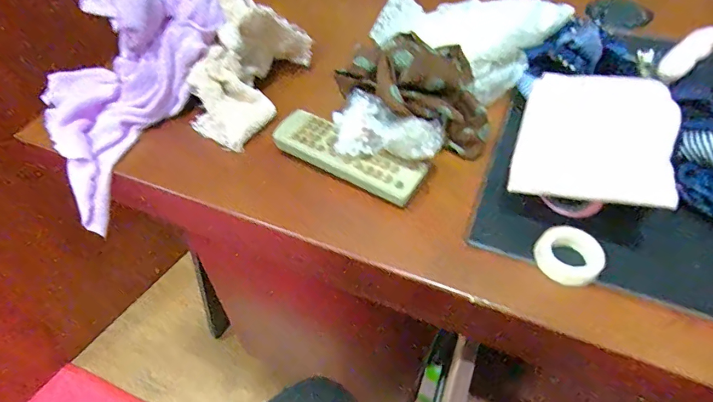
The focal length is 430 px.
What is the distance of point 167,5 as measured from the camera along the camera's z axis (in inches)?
14.46

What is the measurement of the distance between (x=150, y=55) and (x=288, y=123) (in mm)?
138

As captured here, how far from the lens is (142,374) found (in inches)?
38.56

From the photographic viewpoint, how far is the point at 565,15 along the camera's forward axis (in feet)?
1.34

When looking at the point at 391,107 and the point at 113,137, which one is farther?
the point at 113,137

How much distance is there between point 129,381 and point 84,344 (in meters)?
0.17

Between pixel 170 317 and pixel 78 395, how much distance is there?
265 mm

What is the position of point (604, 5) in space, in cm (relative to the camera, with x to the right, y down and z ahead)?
(26.7, -21.1, 50.6)

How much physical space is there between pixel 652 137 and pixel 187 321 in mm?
1001

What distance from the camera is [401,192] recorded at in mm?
312

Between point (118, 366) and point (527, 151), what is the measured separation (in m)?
1.05

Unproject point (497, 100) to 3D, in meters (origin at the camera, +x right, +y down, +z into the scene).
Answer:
(0.120, -0.087, 0.391)

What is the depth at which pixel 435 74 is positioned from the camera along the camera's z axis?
32.5 cm

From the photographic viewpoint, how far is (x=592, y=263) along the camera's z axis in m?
0.28

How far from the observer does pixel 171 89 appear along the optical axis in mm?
375

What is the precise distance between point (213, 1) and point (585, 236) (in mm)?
353

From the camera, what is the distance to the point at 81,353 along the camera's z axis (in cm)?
102.9

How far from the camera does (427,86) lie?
32.8cm

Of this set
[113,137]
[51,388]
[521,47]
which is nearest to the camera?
[113,137]

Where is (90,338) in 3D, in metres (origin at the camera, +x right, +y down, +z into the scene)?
(-0.676, 0.348, 1.028)

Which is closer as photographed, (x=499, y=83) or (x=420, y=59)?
(x=420, y=59)

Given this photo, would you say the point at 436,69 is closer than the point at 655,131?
No

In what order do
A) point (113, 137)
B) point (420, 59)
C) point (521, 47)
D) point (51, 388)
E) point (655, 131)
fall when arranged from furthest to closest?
1. point (51, 388)
2. point (521, 47)
3. point (113, 137)
4. point (420, 59)
5. point (655, 131)
